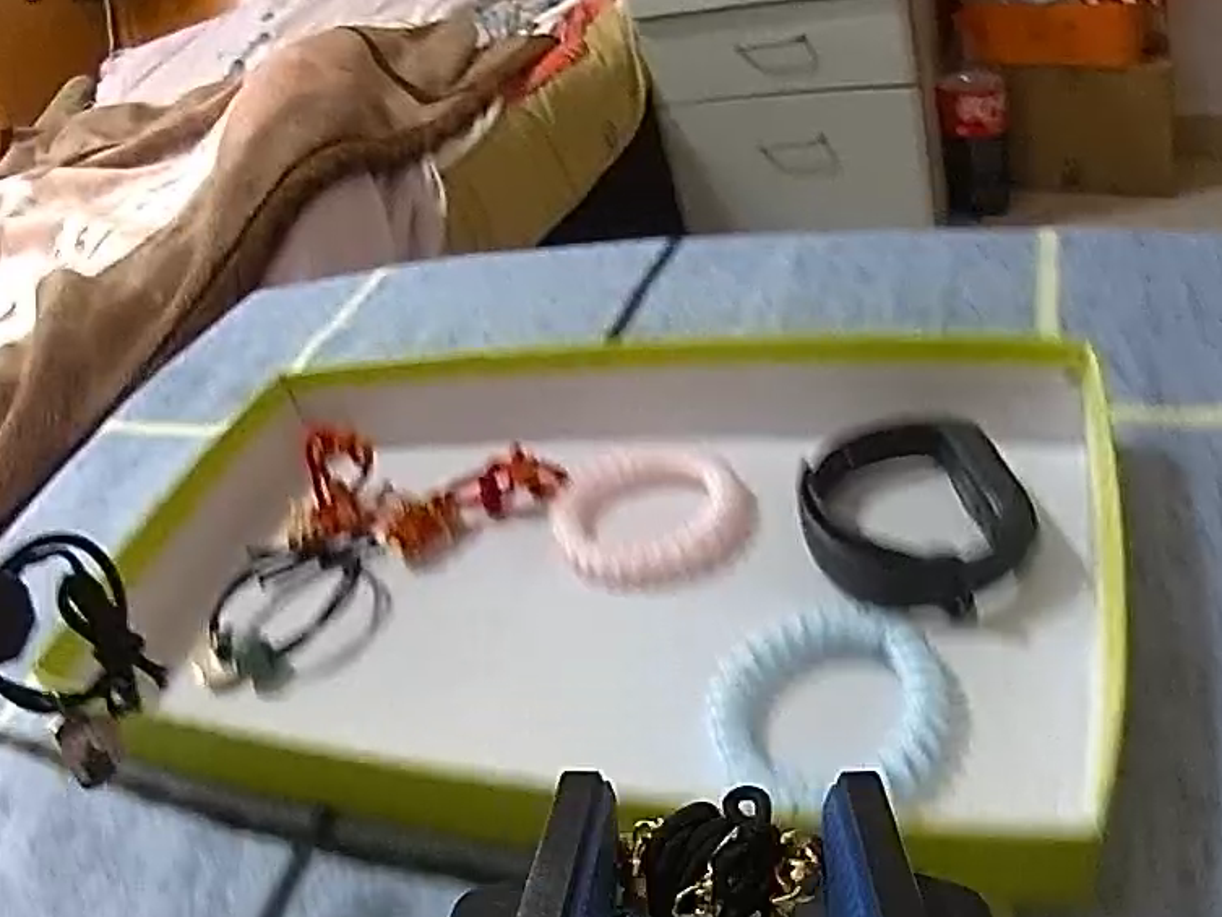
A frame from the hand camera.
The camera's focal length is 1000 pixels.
Checking: how far is the black wristband at (883, 573) from my camera right now?
Answer:
8.9 inches
how wide would u say the black wristband at (883, 573) is
Answer:
2.1 inches
